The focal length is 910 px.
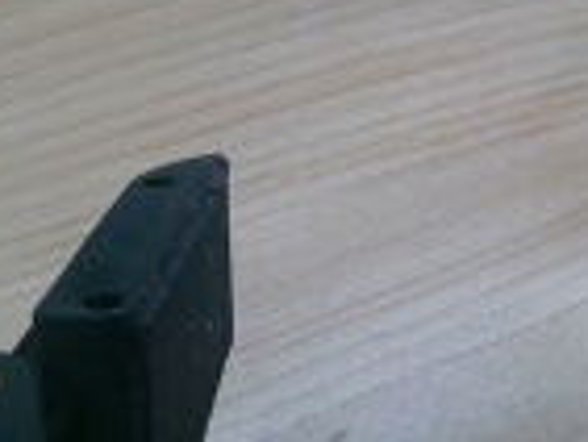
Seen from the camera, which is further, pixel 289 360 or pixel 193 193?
pixel 289 360

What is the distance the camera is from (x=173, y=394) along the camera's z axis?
80mm

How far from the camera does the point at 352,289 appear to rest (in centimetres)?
15.6

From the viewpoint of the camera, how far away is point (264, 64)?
0.194m

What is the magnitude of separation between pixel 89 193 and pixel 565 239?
88mm

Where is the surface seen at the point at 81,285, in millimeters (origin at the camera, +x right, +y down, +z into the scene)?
(-17, 5, 76)

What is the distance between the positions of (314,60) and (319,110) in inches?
0.63

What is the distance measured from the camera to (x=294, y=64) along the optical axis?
195mm

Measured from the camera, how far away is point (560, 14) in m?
0.209

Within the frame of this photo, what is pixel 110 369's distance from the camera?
73mm

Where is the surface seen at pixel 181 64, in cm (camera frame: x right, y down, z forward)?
(-2.4, -3.3, 19.4)

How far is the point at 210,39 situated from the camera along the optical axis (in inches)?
7.86

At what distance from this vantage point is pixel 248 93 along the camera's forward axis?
0.188 meters

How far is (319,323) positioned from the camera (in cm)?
15.1

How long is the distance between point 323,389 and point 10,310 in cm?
5.3

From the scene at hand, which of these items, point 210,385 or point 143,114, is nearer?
point 210,385

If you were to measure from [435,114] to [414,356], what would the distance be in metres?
0.059

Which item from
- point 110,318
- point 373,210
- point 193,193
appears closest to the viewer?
point 110,318

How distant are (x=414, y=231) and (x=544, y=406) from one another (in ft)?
0.130

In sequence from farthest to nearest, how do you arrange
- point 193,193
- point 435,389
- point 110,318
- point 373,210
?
point 373,210
point 435,389
point 193,193
point 110,318

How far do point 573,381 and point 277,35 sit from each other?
100 mm

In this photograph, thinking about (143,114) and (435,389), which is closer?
(435,389)

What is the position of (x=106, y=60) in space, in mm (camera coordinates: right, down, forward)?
(-39, -34, 194)
